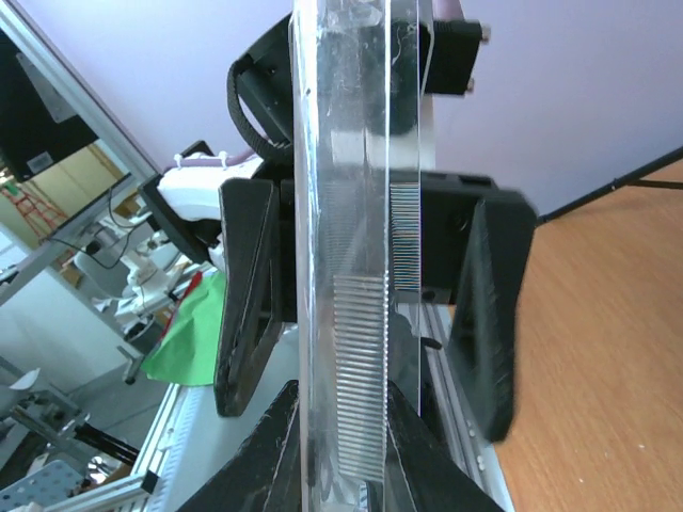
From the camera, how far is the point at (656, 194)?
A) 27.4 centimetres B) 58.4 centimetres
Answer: B
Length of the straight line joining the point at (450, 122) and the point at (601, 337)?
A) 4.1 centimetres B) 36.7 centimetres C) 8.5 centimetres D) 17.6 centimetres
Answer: B
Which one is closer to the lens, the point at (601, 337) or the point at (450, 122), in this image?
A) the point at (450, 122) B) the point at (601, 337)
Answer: B
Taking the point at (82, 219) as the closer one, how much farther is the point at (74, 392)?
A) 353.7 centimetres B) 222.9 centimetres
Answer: B
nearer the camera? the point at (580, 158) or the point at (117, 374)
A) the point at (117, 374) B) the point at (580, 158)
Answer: B
